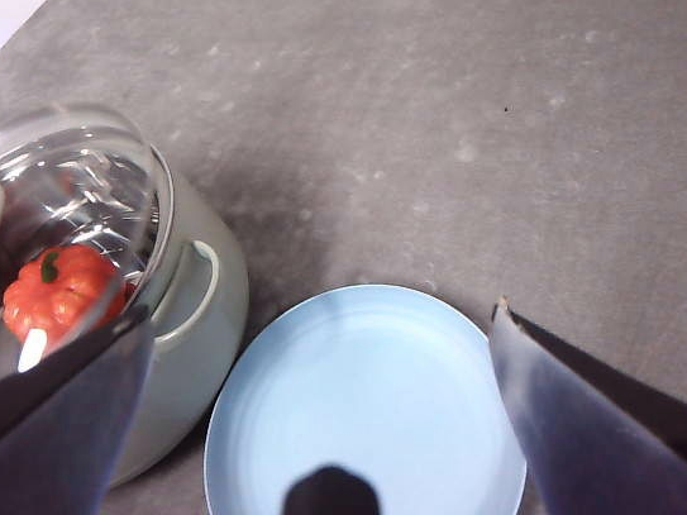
How should I move, left or right, to get my gripper in line with the pumpkin @ <61, 291>? Tell me briefly. Going by the photo, left.
Along the approach vector, what's the offset from the TCP to the pumpkin @ <61, 291>, in m? Tell me briefly. Close to 0.222 m.
